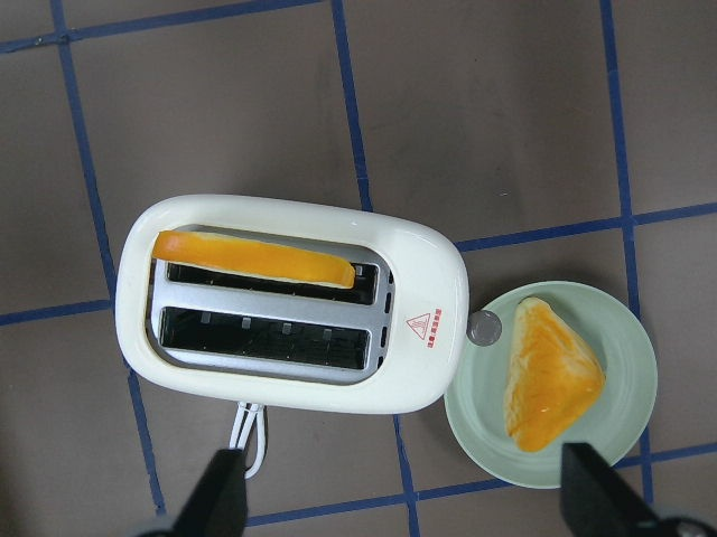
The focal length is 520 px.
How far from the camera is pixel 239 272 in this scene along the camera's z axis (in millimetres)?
246

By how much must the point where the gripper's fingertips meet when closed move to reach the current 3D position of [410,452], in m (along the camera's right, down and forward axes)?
(0.034, 0.125, 0.350)

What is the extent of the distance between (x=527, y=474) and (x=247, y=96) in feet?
1.447

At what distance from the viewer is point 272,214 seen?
1.055 feet

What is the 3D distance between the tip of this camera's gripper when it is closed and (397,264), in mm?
174

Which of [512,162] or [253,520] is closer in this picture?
[512,162]

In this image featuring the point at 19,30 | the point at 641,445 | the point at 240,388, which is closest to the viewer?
the point at 240,388

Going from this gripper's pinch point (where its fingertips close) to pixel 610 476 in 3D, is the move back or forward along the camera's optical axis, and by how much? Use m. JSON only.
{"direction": "back", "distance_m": 0.036}

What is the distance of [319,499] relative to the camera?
1.683 ft

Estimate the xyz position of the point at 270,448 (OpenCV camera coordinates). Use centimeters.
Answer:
(-9.2, 17.8, 50.4)

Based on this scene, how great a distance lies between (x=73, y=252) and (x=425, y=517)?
16.74 inches

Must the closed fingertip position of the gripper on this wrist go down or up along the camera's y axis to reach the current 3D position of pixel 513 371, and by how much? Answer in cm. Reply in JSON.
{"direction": "down", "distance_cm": 3.7}

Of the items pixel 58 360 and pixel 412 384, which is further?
pixel 58 360

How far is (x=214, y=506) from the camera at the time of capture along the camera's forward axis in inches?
4.53

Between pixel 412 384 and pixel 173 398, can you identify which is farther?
pixel 173 398

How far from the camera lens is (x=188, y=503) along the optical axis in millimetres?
115

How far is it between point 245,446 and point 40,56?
40.1 centimetres

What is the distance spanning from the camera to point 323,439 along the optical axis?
505 mm

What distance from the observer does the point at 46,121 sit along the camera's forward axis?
46.2 centimetres

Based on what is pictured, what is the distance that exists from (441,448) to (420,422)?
0.034 meters

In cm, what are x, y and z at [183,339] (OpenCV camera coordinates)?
(-12.4, 5.1, 35.1)

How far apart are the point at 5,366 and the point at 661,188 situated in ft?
2.112

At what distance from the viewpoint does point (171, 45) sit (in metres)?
0.458

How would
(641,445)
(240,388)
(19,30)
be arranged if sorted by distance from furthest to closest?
1. (641,445)
2. (19,30)
3. (240,388)

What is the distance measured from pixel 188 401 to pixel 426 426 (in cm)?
23.1

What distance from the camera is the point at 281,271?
0.246m

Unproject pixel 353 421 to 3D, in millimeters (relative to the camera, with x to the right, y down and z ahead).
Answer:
(-11, 152, 504)
